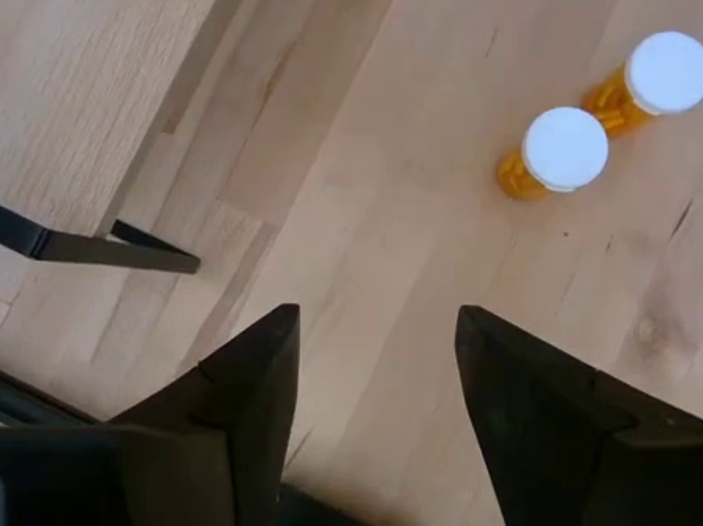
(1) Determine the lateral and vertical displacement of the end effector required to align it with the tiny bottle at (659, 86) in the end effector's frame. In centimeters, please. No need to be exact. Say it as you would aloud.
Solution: Right seventeen centimetres, up four centimetres.
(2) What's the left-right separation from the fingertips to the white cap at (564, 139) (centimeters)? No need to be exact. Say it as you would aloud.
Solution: Right eleven centimetres.
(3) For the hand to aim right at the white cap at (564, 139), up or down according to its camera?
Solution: Up.
